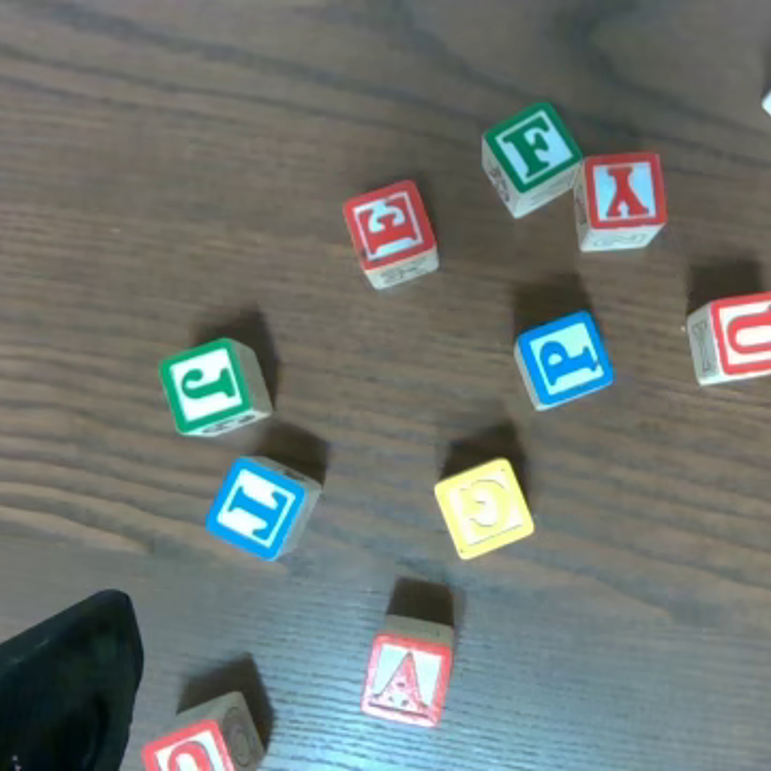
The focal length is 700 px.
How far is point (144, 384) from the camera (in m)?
0.297
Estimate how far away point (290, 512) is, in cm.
26.1
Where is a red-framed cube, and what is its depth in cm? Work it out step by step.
Position in the image: (384, 215)
Opposite edges: (377, 191), (406, 279)
Size in pixels = sqrt((406 - 377)^2 + (279 - 191)^2) = 93 px
Actual size: about 3.6 cm
Depth = focal length * actual size / size in pixels = 700 * 3.6 / 93 = 27.1 cm
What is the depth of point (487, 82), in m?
0.308
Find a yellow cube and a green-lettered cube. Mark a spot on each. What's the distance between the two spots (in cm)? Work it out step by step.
Yellow cube: pixel (489, 521), depth: about 26.1 cm
Green-lettered cube: pixel (213, 373), depth: about 26.6 cm
Gap across the image: about 11.9 cm
Depth gap = 26.6 - 26.1 = 0.5 cm
Total distance = sqrt(gap across the image^2 + depth gap^2) = sqrt(11.9^2 + 0.5^2) = 11.9 cm
